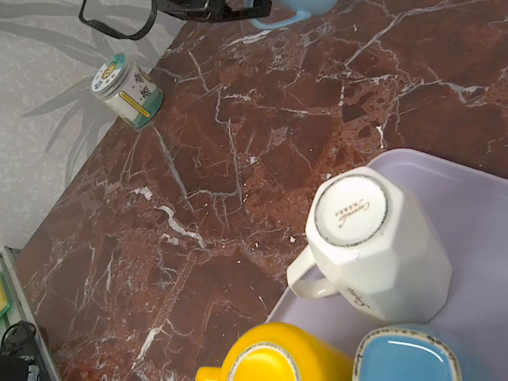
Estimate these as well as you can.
Prompt: To tow the sticker-lidded jar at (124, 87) closer to the centre of the photo, which side of it should the rope be tied to, right or left?
1. right
2. left
Response: 1. right

Prompt: A person stands across from the camera looking straight at it. To that person, is the sticker-lidded jar on the left or right side of the white mug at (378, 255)?
1. left
2. right
Response: 2. right

Prompt: Suppose the white mug gets nudged to the left in the picture; would it end up more centred?
1. yes
2. no
Response: 1. yes

Prompt: If the photo were rotated 90 degrees clockwise, which would be further right: the sticker-lidded jar or the white mug?
1. the sticker-lidded jar
2. the white mug
Response: 1. the sticker-lidded jar

Prompt: Compared with the sticker-lidded jar, does the white mug have more room between it and the photo's bottom edge?
1. no
2. yes
Response: 1. no

